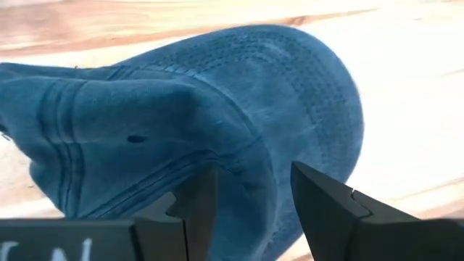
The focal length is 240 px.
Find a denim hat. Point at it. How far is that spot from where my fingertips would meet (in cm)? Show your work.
Where the fingertips would meet: pixel (255, 173), depth ≈ 11.0 cm
Denim hat: pixel (235, 98), depth ≈ 13.9 cm
Forward = object depth - fingertip depth = 13.9 - 11.0 = 2.9 cm
Right of the fingertips ≈ -0.9 cm
Down from the fingertips ≈ -3.9 cm
Straight-line distance = √(forward² + right² + down²) = √(2.9² + (-0.9)² + (-3.9)²) = 4.9 cm
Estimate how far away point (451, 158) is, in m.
0.22
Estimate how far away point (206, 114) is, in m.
0.13
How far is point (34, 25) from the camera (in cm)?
15.2
